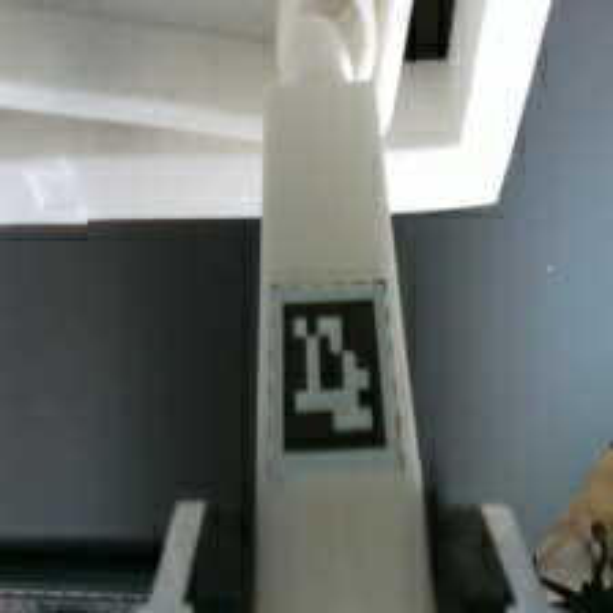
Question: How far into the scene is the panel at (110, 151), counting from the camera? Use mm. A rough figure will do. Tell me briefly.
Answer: The z-distance from the camera to the panel at (110, 151) is 169 millimetres.

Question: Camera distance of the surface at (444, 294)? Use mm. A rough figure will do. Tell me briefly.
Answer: The distance between the lens and the surface at (444, 294) is 257 millimetres.

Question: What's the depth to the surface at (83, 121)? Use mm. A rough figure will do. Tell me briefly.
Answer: The surface at (83, 121) sits 170 millimetres from the camera.

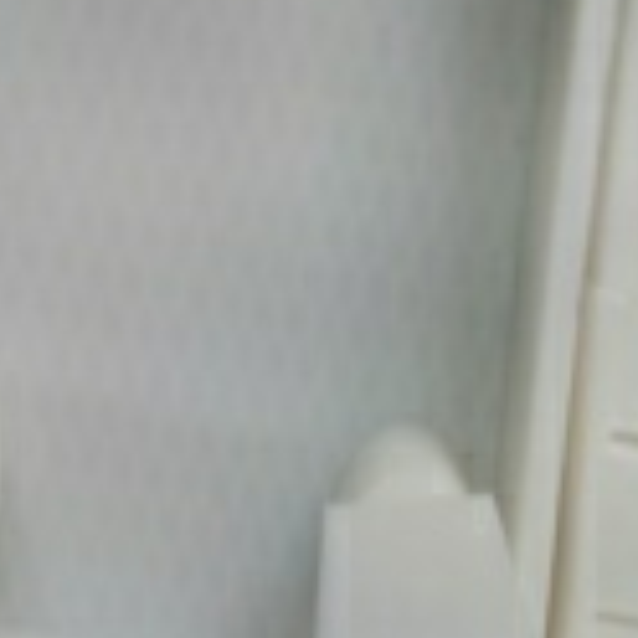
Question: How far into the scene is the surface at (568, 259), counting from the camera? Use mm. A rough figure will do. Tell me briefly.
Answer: The z-distance from the camera to the surface at (568, 259) is 142 millimetres.

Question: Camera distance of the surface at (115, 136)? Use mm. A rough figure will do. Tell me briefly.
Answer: The distance between the lens and the surface at (115, 136) is 169 millimetres.

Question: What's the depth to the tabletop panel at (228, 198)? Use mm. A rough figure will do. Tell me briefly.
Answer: The tabletop panel at (228, 198) sits 169 millimetres from the camera.

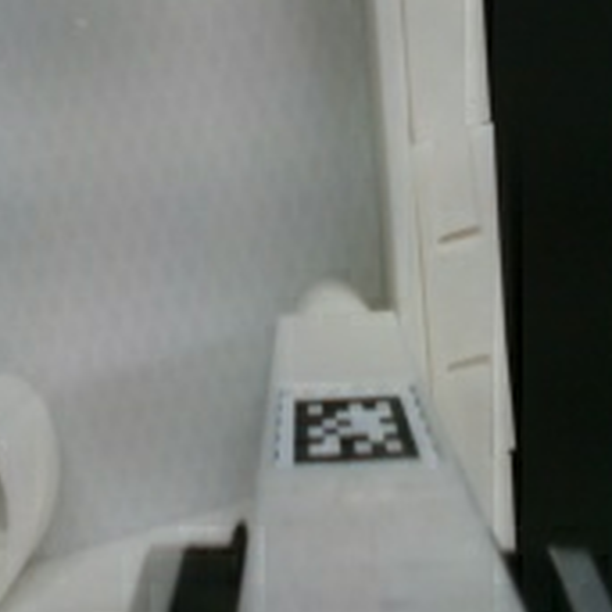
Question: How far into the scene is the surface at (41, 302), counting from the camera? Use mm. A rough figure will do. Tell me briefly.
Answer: The z-distance from the camera to the surface at (41, 302) is 175 millimetres.

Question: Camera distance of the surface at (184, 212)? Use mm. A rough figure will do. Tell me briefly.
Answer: The distance between the lens and the surface at (184, 212) is 173 millimetres.

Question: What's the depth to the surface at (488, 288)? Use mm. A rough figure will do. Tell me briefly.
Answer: The surface at (488, 288) sits 151 millimetres from the camera.

